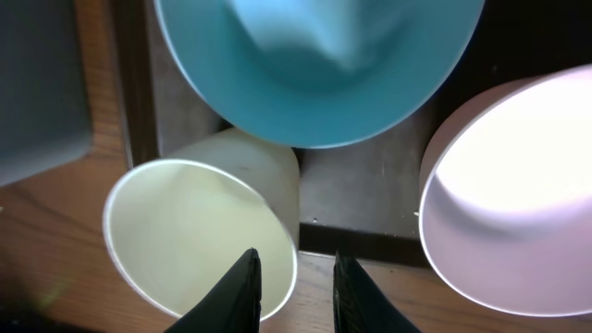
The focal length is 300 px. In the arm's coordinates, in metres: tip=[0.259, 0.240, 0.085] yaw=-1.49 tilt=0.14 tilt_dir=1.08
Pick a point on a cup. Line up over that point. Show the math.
Cup: pixel (202, 204)
Going straight down, the gripper lands at: (297, 249)
Offset right in the image ≈ -0.056 m
Offset up in the image ≈ -0.010 m, ignoring height (the point only appears above the landing spot because of the viewpoint)
Image right, in the arm's axes = (cos(yaw), sin(yaw)) = (cos(-1.49), sin(-1.49)) = (0.081, -0.997)
Image up, in the arm's axes = (-sin(yaw), cos(yaw)) = (0.997, 0.081)
Move = offset right · image right + offset up · image up = -0.056 · (0.081, -0.997) + (-0.010) · (0.997, 0.081) = (-0.015, 0.055) m
New position = tip + move = (0.259, 0.240) + (-0.015, 0.055) = (0.244, 0.295) m
Distance to move = √((-0.015)² + 0.055²) = 0.057 m
Lined up to begin with (within 0.02 m)? 0.057 ≥ 0.02, so no
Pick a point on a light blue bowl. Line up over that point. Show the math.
Light blue bowl: pixel (326, 115)
Going straight down, the gripper lands at: (297, 249)
Offset right in the image ≈ 0.007 m
Offset up in the image ≈ 0.038 m
Image right, in the arm's axes = (cos(yaw), sin(yaw)) = (cos(-1.49), sin(-1.49)) = (0.081, -0.997)
Image up, in the arm's axes = (-sin(yaw), cos(yaw)) = (0.997, 0.081)
Move = offset right · image right + offset up · image up = 0.007 · (0.081, -0.997) + 0.038 · (0.997, 0.081) = (0.038, -0.004) m
New position = tip + move = (0.259, 0.240) + (0.038, -0.004) = (0.297, 0.236) m
Distance to move = √(0.038² + (-0.004)²) = 0.038 m
Lined up to begin with (within 0.02 m)? 0.038 ≥ 0.02, so no
